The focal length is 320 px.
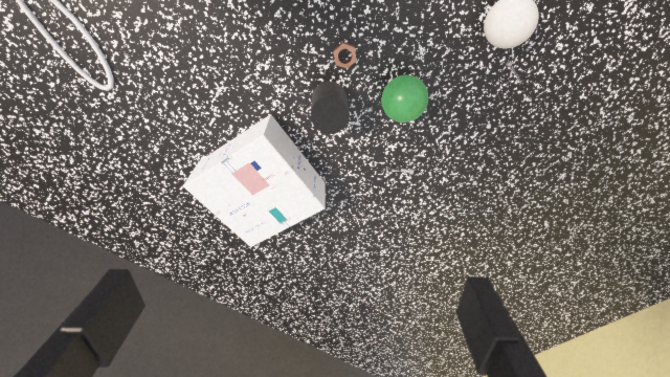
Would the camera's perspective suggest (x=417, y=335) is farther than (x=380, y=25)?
Yes

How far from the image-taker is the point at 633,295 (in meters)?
0.516

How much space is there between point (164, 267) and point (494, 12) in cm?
49.0

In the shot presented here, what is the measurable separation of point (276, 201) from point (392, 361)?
0.469m

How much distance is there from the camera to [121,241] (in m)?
0.419

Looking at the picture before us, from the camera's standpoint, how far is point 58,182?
364mm

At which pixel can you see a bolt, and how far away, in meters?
(401, 170), 0.361 meters

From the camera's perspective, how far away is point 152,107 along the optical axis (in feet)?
1.039

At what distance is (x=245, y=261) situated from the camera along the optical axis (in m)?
0.446

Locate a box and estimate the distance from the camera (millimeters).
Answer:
[258, 183], 312 millimeters

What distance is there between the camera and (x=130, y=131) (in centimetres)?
33.1

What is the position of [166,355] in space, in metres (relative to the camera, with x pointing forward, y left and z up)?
(0.540, 0.287, -0.285)

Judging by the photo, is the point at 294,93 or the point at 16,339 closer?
the point at 294,93

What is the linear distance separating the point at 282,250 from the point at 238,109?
204 millimetres

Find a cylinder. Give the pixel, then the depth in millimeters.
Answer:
(329,108), 275 millimeters

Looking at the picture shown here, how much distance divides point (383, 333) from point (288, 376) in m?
0.267

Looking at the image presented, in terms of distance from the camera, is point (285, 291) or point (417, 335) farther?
point (417, 335)

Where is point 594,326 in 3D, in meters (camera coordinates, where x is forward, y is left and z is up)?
(0.564, -0.462, -0.245)

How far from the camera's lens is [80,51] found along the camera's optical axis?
28.6 centimetres

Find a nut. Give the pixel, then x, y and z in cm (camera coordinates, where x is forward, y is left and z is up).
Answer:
[350, 60], at (28.9, -1.4, 11.7)

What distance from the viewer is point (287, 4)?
26.9 centimetres

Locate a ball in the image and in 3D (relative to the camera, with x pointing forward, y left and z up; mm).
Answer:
(404, 98), at (277, -61, 78)
